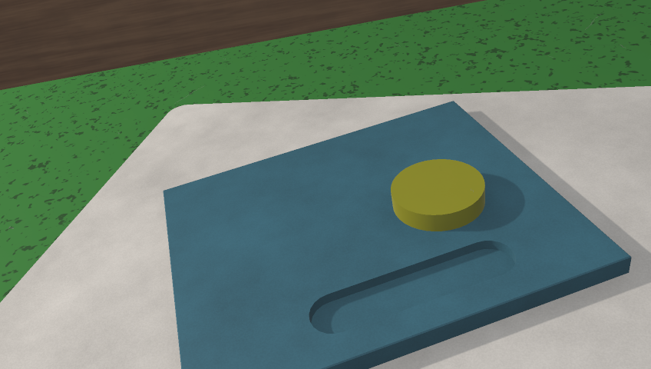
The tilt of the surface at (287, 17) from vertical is 0 deg.
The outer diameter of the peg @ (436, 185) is 0.047 meters.
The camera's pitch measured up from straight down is 55 deg.
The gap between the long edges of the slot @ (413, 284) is 0.023 meters.
